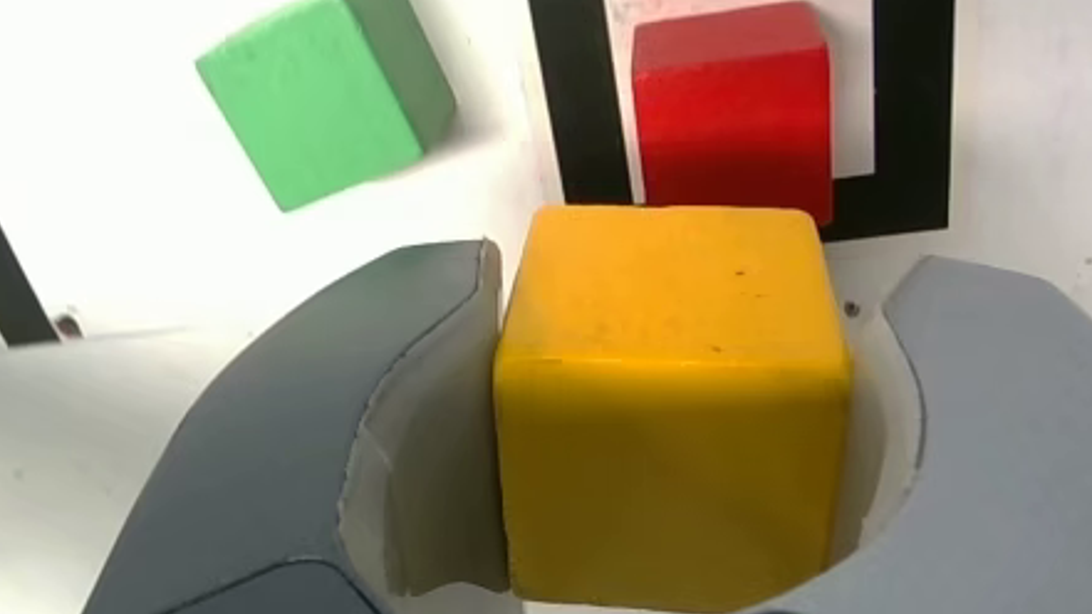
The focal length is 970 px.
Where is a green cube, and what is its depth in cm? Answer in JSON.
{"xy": [330, 90], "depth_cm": 21.2}
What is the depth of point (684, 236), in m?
0.127
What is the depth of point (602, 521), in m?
0.114
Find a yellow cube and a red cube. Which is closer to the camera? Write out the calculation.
Yellow cube: pixel (669, 377), depth ≈ 10.4 cm
Red cube: pixel (731, 85), depth ≈ 19.9 cm
Compare the depths: 10.4 < 19.9
Closer: yellow cube
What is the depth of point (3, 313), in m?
0.308
